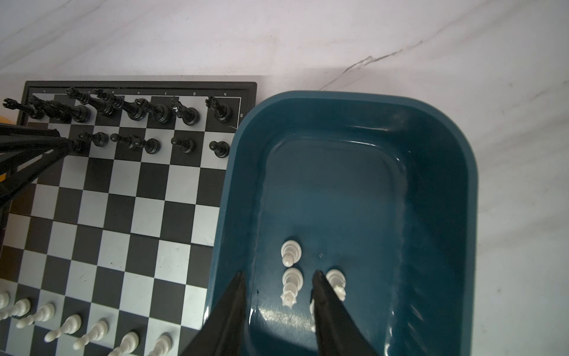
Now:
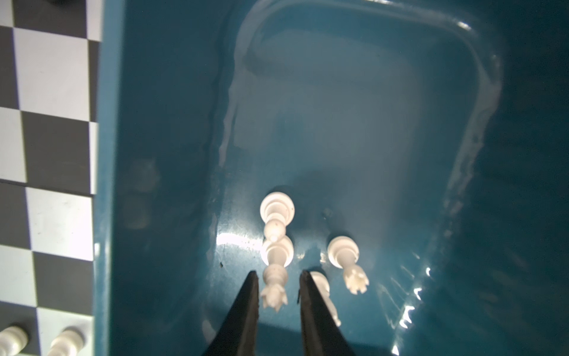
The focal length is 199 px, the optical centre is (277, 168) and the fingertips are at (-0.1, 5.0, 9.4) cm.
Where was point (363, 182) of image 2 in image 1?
[341, 234]
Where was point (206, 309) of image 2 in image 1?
[249, 334]
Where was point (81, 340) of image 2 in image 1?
[170, 343]
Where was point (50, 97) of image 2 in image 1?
[179, 194]
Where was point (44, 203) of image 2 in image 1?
[166, 249]
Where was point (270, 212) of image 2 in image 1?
[286, 250]
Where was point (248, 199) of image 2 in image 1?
[273, 245]
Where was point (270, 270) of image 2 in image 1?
[288, 286]
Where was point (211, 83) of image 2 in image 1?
[254, 183]
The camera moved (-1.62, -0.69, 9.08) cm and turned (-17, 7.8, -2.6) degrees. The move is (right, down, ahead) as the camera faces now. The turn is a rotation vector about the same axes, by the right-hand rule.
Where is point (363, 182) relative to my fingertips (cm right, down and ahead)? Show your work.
Same point in image 1: (341, 234)
Lens distortion: small
Without the rotation = (341, 234) rotated by (17, -7.8, 2.6) degrees = (308, 174)
Disparity in x = 308 - 363 = -55 px
Pixels from centre = 308 - 277 = 31 px
Depth = (focal length × move right - pixels from centre × move ahead) / disparity = (199 × (-1.62) - 31 × 9.08) / (-55) = (-322.38 - 281.48) / (-55) = -603.86 / (-55) = 11.0 cm
Right of the camera = (x - centre x) × depth / focal length = (363 - 277) × 11.0 / 199 = 4.8 cm
Down from the camera = (y - centre y) × depth / focal length = (182 - 168) × 11.0 / 199 = 0.8 cm
From the fingertips = (right, down, depth) - fingertips = (4.8, 0.8, 11.0) - (-0.1, 5.0, 9.4) = (4.9, -4.2, 1.6) cm
Is that point where the fingertips would close? no
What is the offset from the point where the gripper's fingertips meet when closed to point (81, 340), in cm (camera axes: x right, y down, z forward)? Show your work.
Same point in image 1: (170, 343)
Lens distortion: small
Without the rotation = (170, 343) rotated by (17, -7.8, 2.6) degrees = (150, 262)
Disparity in y = 262 - 340 = -78 px
Pixels from centre = 262 - 168 = 94 px
Depth = (focal length × move down - pixels from centre × move ahead) / disparity = (199 × (-0.69) - 94 × 9.08) / (-78) = (-137.31 - 853.52) / (-78) = -990.83 / (-78) = 12.7 cm
Right of the camera ≈ -12.5 cm
Down from the camera ≈ 10.3 cm
From the fingertips = (right, down, depth) - fingertips = (-12.5, 10.3, 12.7) - (-0.1, 5.0, 9.4) = (-12.4, 5.3, 3.3) cm
Is that point where the fingertips would close? no
